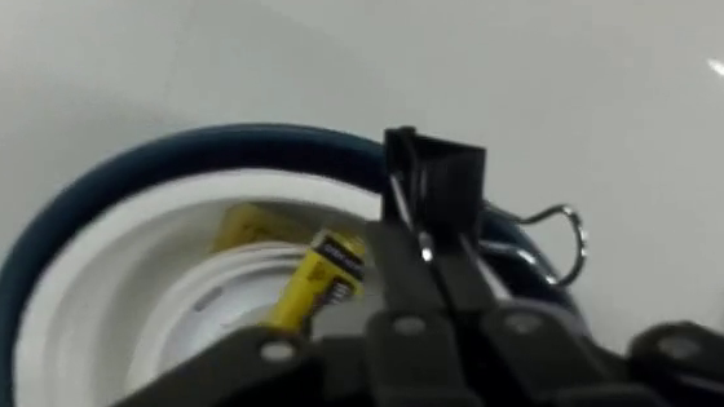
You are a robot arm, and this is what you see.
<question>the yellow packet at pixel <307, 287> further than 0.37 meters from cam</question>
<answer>no</answer>
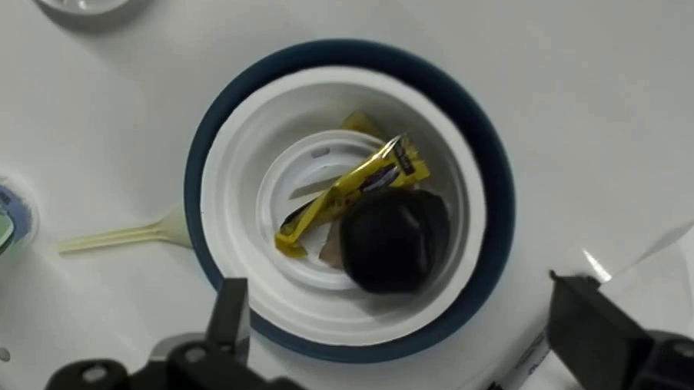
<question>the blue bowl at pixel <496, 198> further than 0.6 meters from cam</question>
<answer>no</answer>
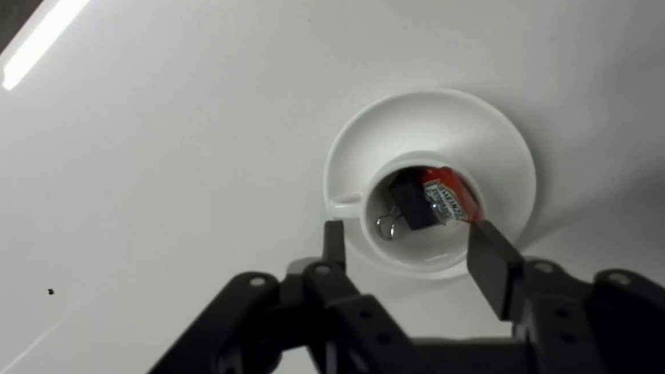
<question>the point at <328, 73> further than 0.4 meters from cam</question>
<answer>no</answer>
